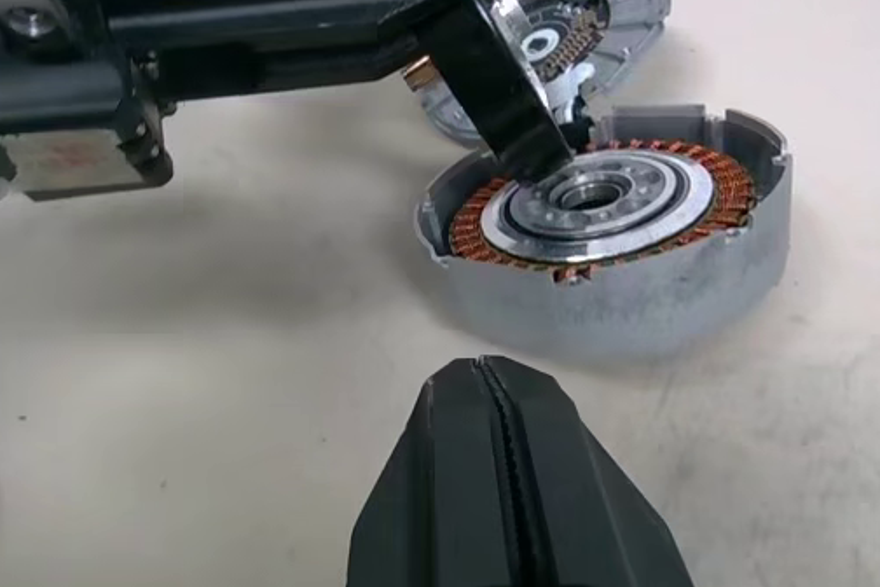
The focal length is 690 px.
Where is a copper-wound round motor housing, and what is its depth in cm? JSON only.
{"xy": [622, 257], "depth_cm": 16.6}
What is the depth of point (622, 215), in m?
0.17
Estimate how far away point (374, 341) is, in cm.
19.5
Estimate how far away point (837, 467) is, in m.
0.16
